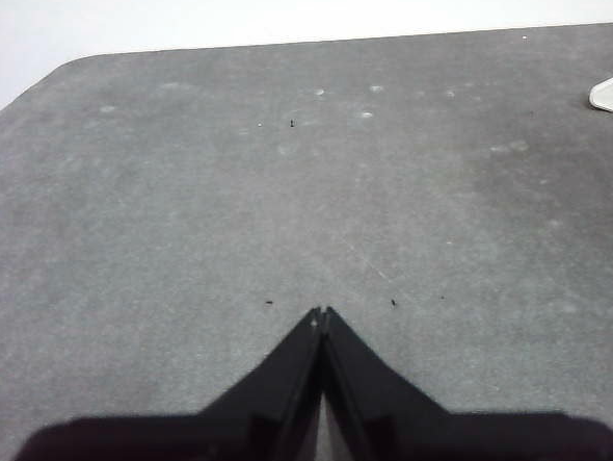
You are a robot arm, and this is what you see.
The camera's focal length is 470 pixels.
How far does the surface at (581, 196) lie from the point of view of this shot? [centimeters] 33.2 centimeters
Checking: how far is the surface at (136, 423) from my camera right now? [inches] 2.3 inches
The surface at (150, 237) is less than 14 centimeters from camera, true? Nope
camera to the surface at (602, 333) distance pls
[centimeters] 23.6 centimeters
